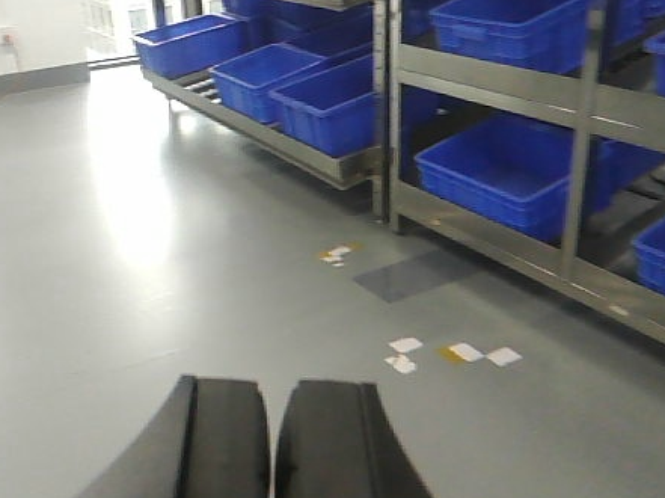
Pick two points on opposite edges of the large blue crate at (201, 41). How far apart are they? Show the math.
True span ~ 51.3 cm
Opposite edges: (141, 60), (248, 28)
Span in the image = sqrt((248 - 141)**2 + (60 - 28)**2) = 112 px
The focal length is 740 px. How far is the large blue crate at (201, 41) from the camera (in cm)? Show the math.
Distance = focal length * true span / span in the image = 740 * 51.3 / 112 = 338.9 cm
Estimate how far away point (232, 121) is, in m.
2.801
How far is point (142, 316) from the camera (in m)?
1.924
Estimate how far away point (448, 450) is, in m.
1.389
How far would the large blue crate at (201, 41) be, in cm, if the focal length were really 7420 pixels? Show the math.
Distance = focal length * true span / span in the image = 7420 * 51.3 / 112 = 3398.6 cm
